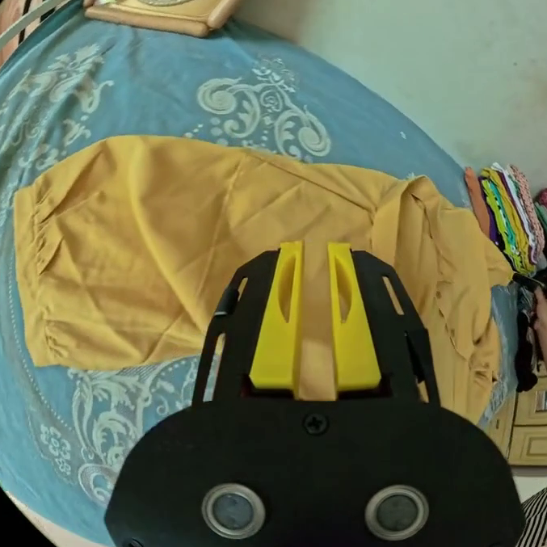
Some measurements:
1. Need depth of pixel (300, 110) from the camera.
36.6cm, roughly.
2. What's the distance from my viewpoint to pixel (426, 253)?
Somewhere near 39.5cm.
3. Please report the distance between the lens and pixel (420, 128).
The camera is 58.6cm from pixel (420, 128).
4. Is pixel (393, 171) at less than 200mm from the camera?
nope
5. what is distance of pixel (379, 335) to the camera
Roughly 7.2cm from the viewpoint.
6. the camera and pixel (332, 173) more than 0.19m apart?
yep
